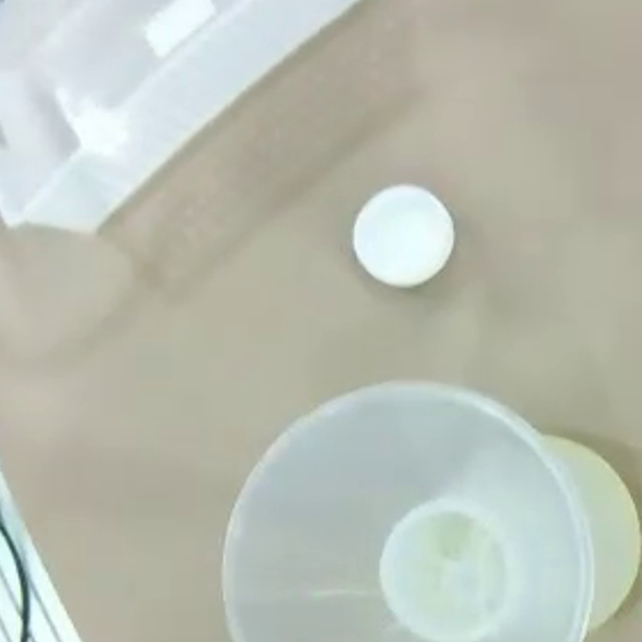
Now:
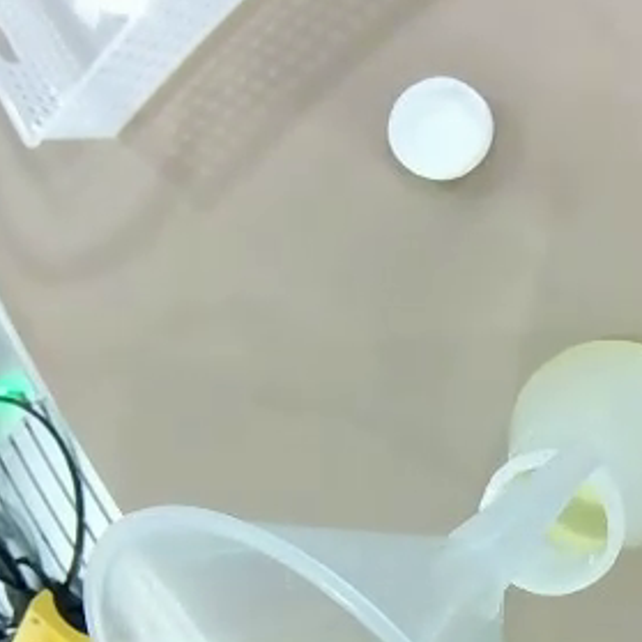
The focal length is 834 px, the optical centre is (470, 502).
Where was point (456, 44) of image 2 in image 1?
[423, 156]
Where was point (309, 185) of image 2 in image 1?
[274, 287]
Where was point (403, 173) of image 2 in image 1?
[365, 278]
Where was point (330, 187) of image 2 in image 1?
[293, 289]
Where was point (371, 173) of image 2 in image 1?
[334, 277]
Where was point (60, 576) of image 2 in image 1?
out of view
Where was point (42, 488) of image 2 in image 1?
out of view
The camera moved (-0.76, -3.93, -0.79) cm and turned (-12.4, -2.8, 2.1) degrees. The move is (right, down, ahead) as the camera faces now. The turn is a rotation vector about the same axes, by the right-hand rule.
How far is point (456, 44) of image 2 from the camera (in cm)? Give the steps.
Match in image 1: (423, 156)
Lens distortion: too large to triangulate
Estimated depth: about 39.1 cm
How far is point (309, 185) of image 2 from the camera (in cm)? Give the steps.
Match in image 1: (274, 287)
Lens distortion: too large to triangulate
Estimated depth: about 43.3 cm
